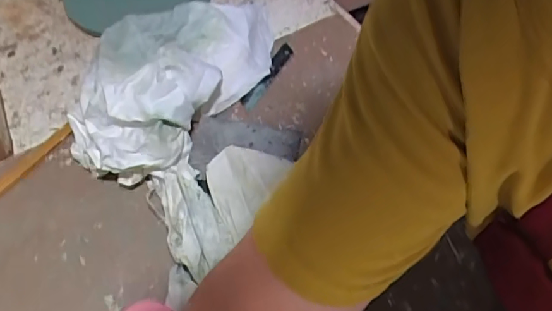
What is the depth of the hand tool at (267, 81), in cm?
52.3
